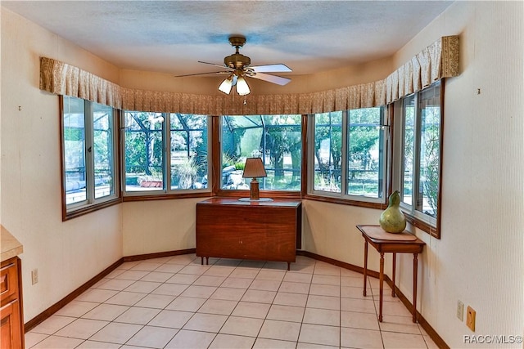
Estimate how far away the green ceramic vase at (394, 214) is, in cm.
282.6
